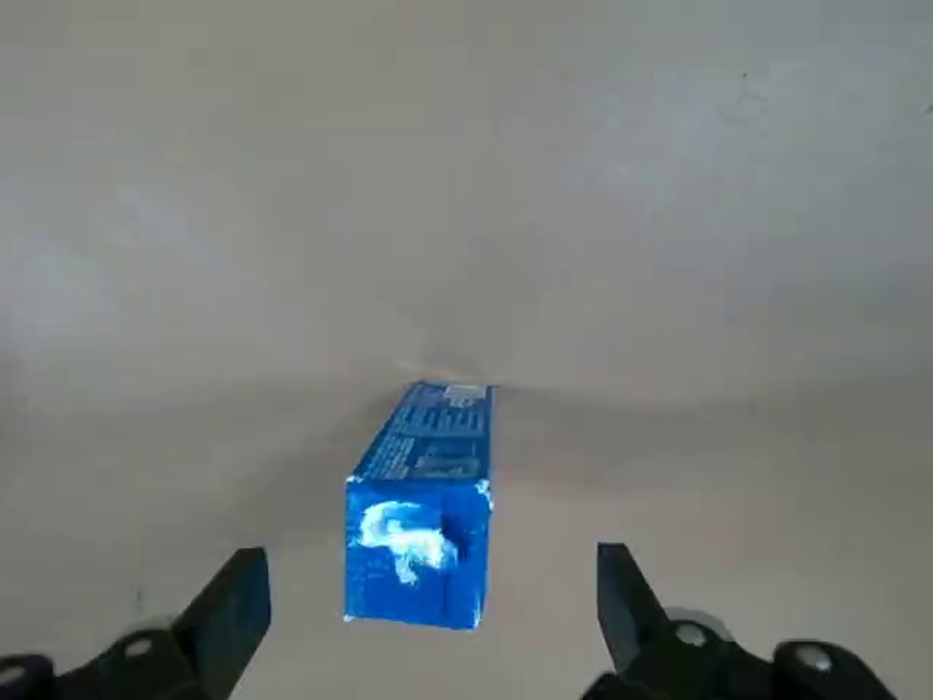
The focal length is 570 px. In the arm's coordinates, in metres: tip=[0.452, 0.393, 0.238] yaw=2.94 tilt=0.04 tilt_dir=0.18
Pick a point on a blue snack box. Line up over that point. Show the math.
Blue snack box: at (422, 509)
Going straight down, the gripper lands at: (455, 459)
Gap right in the image ≈ -0.011 m
Gap up in the image ≈ -0.012 m
Image right, in the arm's axes = (cos(yaw), sin(yaw)) = (cos(2.94), sin(2.94)) = (-0.980, 0.200)
Image up, in the arm's axes = (-sin(yaw), cos(yaw)) = (-0.200, -0.980)
Move = gap right · image right + gap up · image up = -0.011 · (-0.980, 0.200) + (-0.012) · (-0.200, -0.980) = (0.013, 0.010) m
Goal = tip + move = (0.452, 0.393) + (0.013, 0.010) = (0.465, 0.403) m
Length of the move = √(0.013² + 0.010²) = 0.016 m
Already lined up (within 0.02 m)? 0.016 < 0.02, so yes
